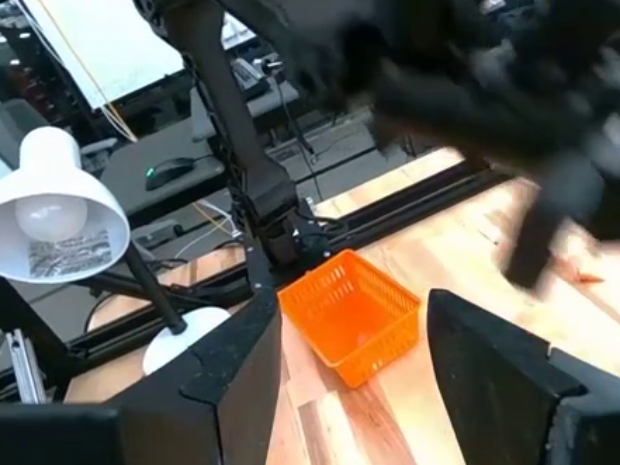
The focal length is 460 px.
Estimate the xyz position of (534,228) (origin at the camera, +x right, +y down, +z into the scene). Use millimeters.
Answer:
(85, -2, 171)

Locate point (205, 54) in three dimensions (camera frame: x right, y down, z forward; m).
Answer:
(-0.108, -0.186, 0.474)

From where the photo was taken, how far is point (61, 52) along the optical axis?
107.71 inches

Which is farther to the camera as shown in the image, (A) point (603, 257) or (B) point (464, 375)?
(A) point (603, 257)

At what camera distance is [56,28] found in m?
2.68

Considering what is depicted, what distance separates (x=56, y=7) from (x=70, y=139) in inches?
108.48

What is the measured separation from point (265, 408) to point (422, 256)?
1.763 feet

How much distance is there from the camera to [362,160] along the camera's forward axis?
3.00 metres

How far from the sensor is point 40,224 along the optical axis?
419 millimetres

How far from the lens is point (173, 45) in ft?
1.48

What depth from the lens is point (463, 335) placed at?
8.4cm

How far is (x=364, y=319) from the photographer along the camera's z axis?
0.54 meters

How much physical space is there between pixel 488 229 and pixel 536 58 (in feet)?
1.37

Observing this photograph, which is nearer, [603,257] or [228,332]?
[228,332]

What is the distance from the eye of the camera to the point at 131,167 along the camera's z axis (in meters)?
1.26

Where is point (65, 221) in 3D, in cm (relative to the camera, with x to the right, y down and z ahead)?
(-22.9, -1.1, 42.9)

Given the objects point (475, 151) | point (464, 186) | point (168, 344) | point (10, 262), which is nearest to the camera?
point (475, 151)

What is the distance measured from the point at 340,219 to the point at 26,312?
0.46 m

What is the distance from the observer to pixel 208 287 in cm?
69.6

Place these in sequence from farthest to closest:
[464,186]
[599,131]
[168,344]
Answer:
[464,186] > [168,344] > [599,131]

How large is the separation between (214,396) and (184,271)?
77.6 cm

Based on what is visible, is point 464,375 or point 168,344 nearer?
point 464,375

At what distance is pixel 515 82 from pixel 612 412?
0.20 metres
